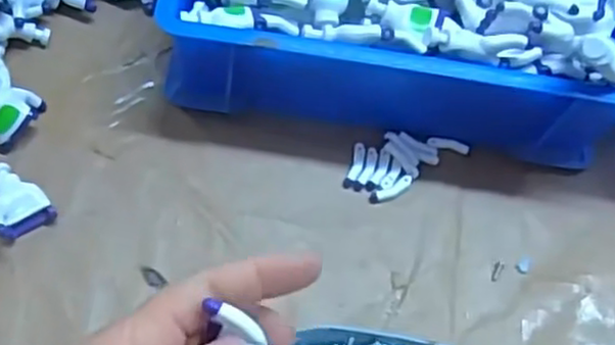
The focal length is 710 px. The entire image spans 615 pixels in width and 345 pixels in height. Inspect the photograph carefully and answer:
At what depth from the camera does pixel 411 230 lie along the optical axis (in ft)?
1.270

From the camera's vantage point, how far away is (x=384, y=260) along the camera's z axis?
0.377 m

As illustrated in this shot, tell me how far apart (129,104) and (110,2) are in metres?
0.080

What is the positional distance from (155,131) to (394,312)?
159mm

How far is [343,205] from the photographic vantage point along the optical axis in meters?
0.388

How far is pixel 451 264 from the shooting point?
38.2cm

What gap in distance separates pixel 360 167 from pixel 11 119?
18.9 centimetres

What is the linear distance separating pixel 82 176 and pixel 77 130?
0.031 meters

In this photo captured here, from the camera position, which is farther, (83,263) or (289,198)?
(289,198)

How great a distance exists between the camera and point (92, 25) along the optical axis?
42.7cm

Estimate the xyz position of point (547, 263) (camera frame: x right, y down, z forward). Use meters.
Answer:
(0.122, 0.046, 0.391)

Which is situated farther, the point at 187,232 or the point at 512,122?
the point at 512,122

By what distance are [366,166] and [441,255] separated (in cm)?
6.0

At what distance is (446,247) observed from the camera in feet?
1.269

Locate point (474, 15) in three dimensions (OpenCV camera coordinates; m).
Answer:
(0.088, -0.084, 0.385)

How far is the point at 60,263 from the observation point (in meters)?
0.349

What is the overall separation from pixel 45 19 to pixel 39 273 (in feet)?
0.535

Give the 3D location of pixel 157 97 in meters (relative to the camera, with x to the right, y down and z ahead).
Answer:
(-0.087, -0.043, 0.405)

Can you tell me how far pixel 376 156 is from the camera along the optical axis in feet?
1.314

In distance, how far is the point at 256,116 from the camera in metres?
0.408

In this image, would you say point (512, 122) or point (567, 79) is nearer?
point (567, 79)
